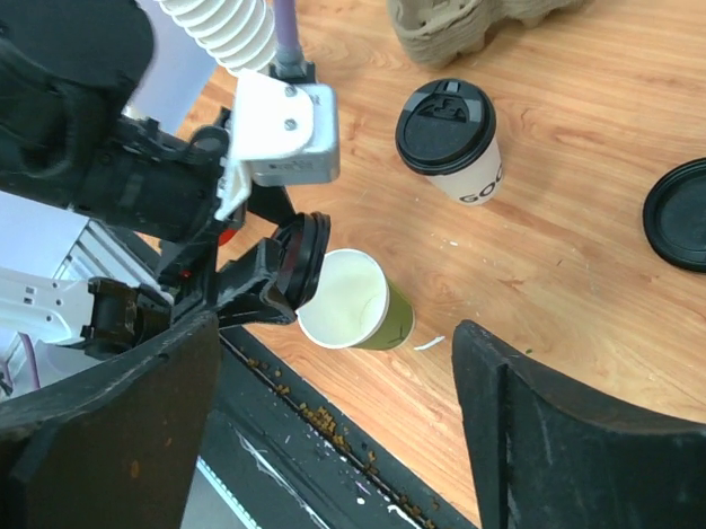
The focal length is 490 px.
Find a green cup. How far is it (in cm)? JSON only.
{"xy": [356, 314], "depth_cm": 45.7}
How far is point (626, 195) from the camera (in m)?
0.442
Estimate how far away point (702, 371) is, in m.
0.378
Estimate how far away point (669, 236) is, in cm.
39.7
